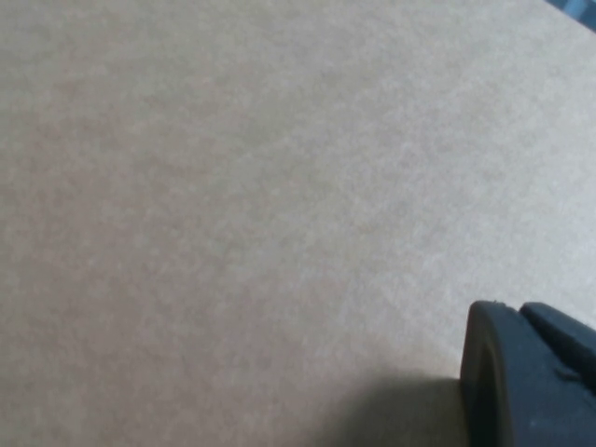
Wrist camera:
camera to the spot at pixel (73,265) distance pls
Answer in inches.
6.0 inches

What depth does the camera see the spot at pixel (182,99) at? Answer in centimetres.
19.7 centimetres

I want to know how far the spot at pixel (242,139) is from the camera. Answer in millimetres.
193 millimetres

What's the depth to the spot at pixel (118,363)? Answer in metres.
0.141 metres

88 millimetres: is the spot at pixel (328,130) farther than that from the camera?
Yes

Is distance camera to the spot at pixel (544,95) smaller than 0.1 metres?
No

